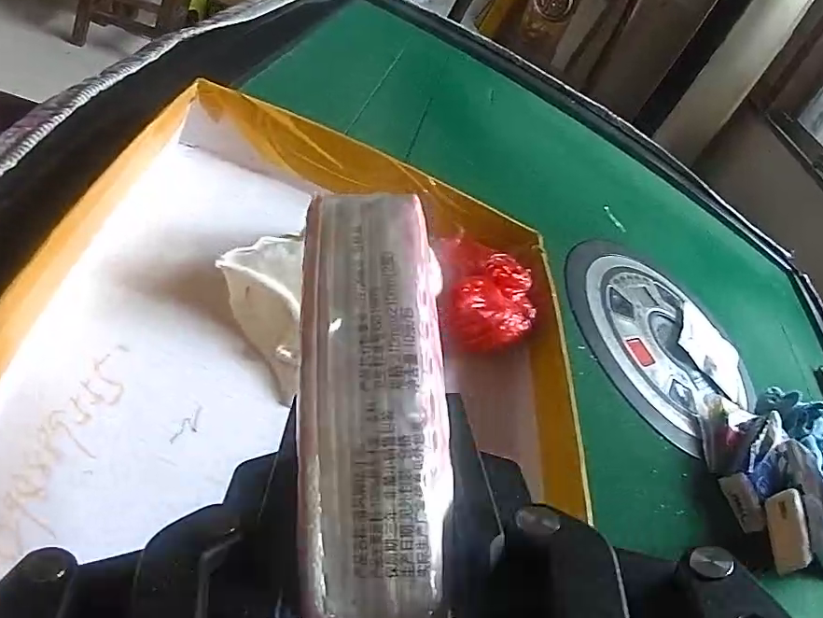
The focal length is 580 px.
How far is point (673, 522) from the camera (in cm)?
28.2
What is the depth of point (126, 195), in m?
0.261
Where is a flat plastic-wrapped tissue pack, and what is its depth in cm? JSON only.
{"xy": [372, 398], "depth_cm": 9.3}
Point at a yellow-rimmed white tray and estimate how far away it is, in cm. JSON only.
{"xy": [50, 398], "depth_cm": 18.2}
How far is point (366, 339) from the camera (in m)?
0.099
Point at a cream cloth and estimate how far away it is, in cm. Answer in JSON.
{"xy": [265, 304], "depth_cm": 23.8}
